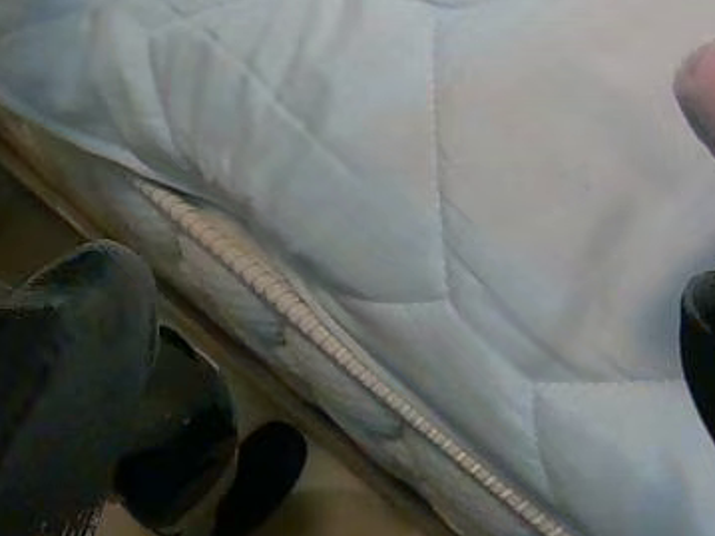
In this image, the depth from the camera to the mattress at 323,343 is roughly 30 cm.
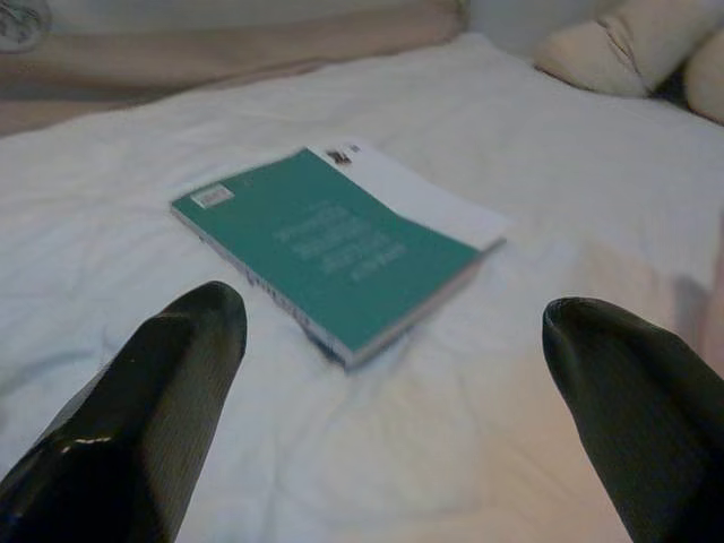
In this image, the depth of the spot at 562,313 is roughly 10 cm.
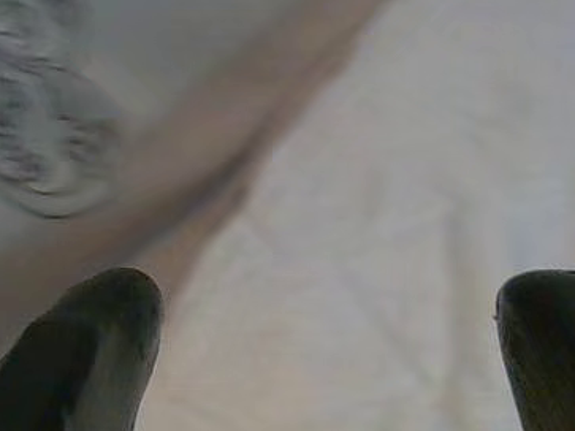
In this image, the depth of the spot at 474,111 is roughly 53 cm.
